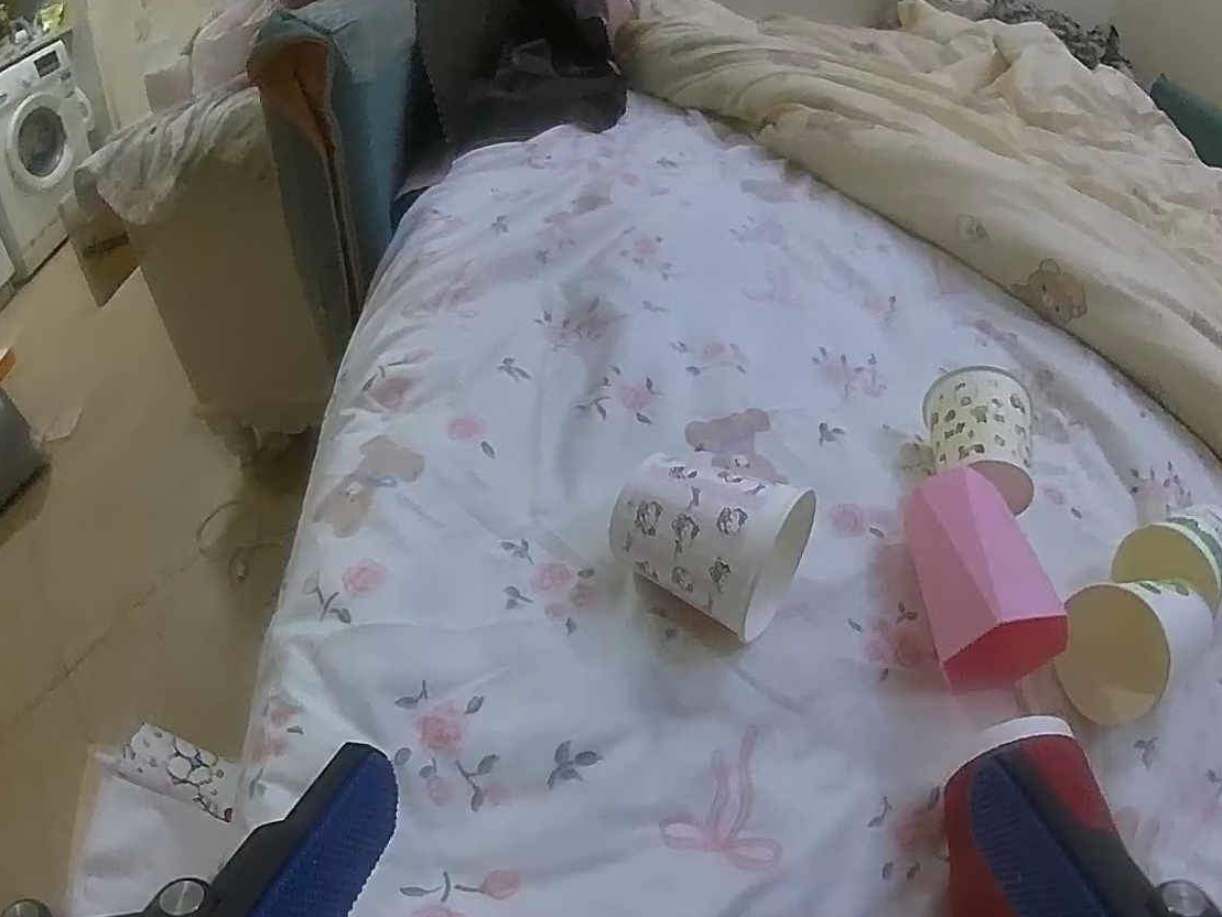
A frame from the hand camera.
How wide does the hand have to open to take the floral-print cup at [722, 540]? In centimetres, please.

It's about 5.8cm across.

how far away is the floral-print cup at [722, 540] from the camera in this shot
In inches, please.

Somewhere near 10.5in.

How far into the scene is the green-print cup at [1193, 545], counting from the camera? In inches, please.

11.4in or so.

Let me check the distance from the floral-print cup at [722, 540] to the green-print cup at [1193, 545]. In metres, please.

Roughly 0.260m.

